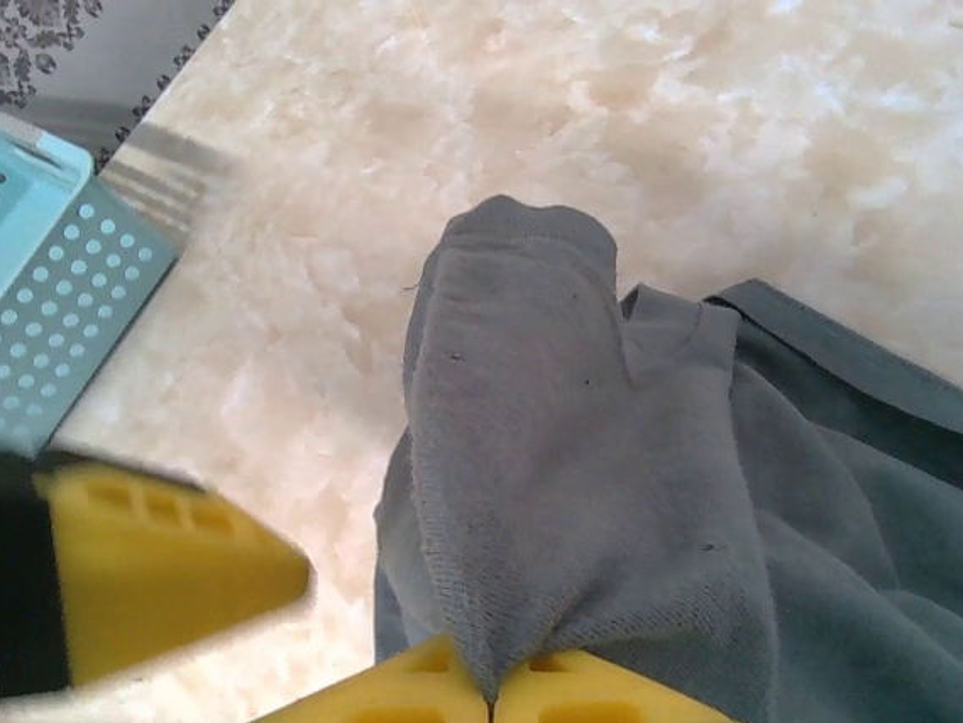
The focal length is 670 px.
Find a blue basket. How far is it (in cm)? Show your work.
Position in the image: (68, 263)
Edges: (57, 139), (57, 427)
Span in pixels = 427 - 139 = 288 px
Actual span ≈ 17.6 cm
Depth = focal length × actual span / span in pixels = 670 × 17.6 / 288 = 40.9 cm
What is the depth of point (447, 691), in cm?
7.3
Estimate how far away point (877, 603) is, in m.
0.225
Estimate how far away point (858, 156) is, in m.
0.327
